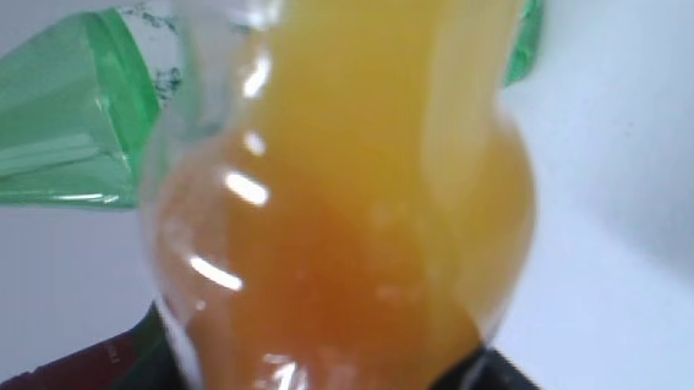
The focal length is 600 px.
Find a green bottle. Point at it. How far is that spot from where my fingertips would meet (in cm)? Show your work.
Where the fingertips would meet: at (320, 377), depth: about 12.0 cm
Green bottle: at (48, 128), depth: about 16.7 cm
Forward = object depth - fingertip depth = 16.7 - 12.0 = 4.7 cm
Right of the fingertips: about -7.4 cm
Down from the fingertips: about -5.6 cm
Total distance = sqrt(forward^2 + right^2 + down^2) = sqrt(4.7^2 + (-7.4)^2 + (-5.6)^2) = 10.4 cm
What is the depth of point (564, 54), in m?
0.22
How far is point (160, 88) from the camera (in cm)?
16.3
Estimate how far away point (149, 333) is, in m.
0.24
